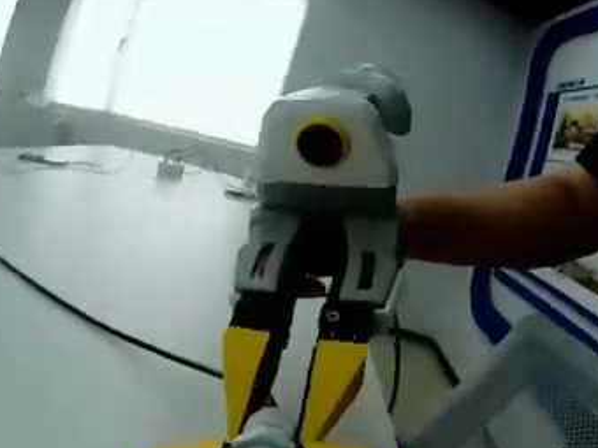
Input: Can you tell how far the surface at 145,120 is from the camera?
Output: 2.34 metres
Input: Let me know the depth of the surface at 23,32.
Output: 2.10 metres
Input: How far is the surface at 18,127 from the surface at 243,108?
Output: 1.77 metres
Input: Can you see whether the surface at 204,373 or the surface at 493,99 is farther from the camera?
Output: The surface at 493,99
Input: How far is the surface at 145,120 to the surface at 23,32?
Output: 1.45 metres
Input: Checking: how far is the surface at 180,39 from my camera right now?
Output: 2.25 metres
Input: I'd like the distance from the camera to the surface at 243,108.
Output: 2.35 metres
